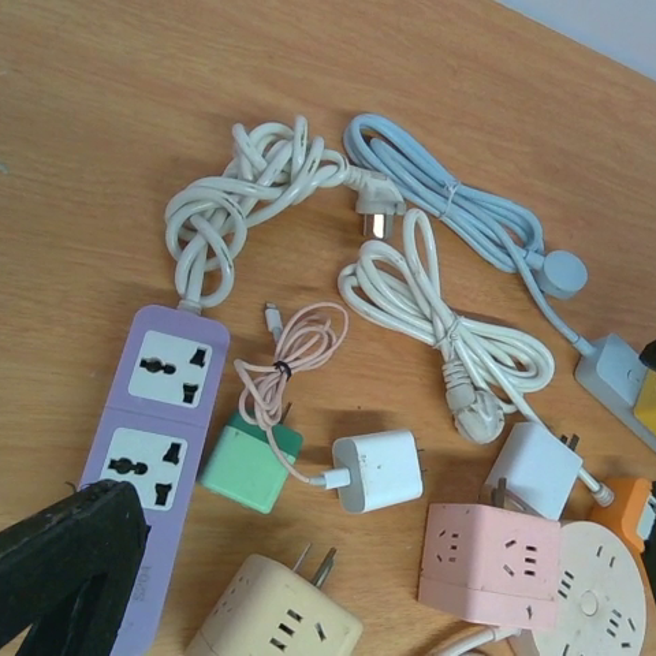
the pink cube near (491, 559) separation from fingertips = 217 mm
the purple power strip near (151, 436) horizontal side vs hand = left
fingertip distance (the green charger near (245, 472)) = 197 mm
the purple power strip near (151, 436) along-axis offset from fingertips = 133 mm
